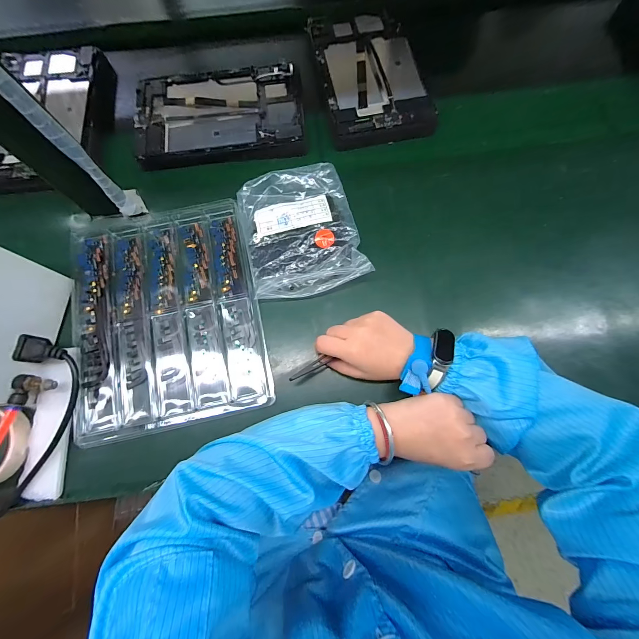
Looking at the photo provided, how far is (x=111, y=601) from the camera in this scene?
0.214 meters

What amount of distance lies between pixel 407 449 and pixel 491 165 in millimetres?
413

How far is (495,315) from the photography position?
359 mm

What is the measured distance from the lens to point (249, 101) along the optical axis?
0.435 m

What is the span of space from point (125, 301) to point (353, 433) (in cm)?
31.9

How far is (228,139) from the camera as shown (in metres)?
0.414

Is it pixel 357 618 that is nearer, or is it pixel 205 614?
pixel 205 614

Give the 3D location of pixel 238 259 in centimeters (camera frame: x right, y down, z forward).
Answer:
(-10.7, -7.8, 38.1)

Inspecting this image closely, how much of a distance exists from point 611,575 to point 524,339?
7.33 inches

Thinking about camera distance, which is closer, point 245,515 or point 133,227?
point 245,515

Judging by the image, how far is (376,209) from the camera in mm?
391

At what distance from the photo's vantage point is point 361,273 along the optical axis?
1.138 feet

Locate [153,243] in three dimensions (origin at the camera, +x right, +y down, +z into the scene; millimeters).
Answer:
(-220, -100, 386)

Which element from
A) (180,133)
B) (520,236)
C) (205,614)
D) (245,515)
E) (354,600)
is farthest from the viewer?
(180,133)

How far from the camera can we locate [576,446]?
0.869ft

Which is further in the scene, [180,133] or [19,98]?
[180,133]

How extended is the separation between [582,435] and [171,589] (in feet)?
1.171

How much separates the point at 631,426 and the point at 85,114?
2.535ft

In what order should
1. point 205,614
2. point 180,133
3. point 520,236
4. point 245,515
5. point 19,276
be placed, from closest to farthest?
point 205,614, point 245,515, point 19,276, point 520,236, point 180,133

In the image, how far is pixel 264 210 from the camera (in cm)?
38.0

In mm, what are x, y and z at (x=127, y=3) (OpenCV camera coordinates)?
(-601, -991, 913)

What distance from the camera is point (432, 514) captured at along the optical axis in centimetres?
43.2

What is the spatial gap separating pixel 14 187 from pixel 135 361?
287mm
